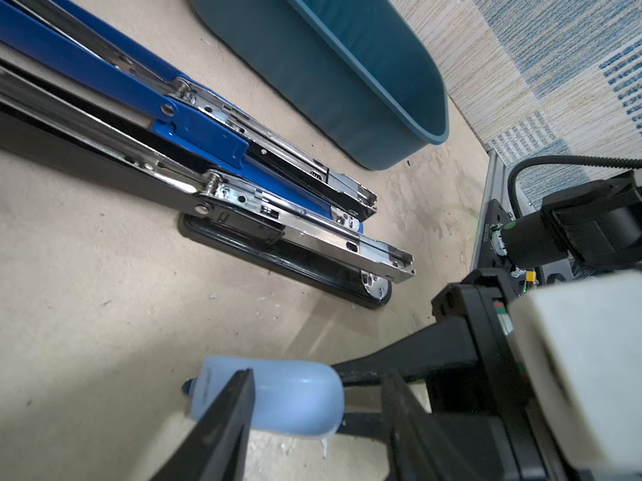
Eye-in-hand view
Under 200 millimeters from the camera, the surface at [65, 271]?
A. Yes B. No
A. Yes
Under 200 millimeters from the camera, the surface at [72, 370]?
A. Yes B. No
A. Yes
Under 1000 millimeters from the camera, the surface at [449, 27]?
A. Yes B. No
A. Yes
Under 200 millimeters from the camera, the surface at [636, 44]?
A. No B. Yes
A. No
Under 58 millimeters from the camera, the surface at [171, 347]?
A. Yes B. No
B. No
